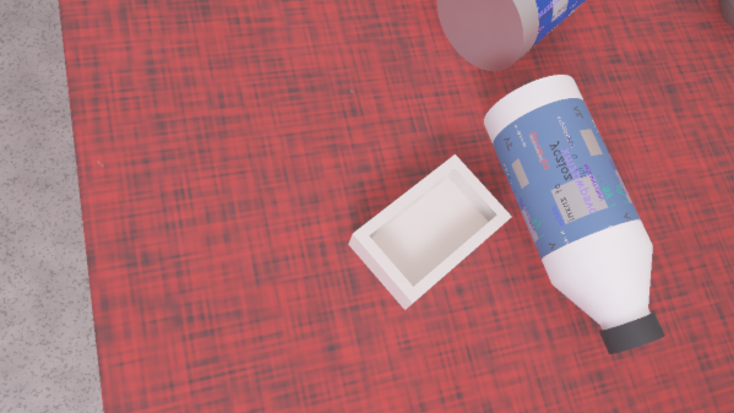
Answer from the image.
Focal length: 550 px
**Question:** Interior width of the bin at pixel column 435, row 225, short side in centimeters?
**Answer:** approx. 3.6 cm

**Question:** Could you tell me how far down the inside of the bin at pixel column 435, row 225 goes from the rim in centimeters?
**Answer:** approx. 1.3 cm

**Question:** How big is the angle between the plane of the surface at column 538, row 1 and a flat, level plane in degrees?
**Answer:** approx. 40°

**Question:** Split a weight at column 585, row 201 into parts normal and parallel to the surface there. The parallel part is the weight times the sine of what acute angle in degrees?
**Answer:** approx. 23°

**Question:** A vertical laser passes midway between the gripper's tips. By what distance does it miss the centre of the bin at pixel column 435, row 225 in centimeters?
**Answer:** approx. 12.5 cm

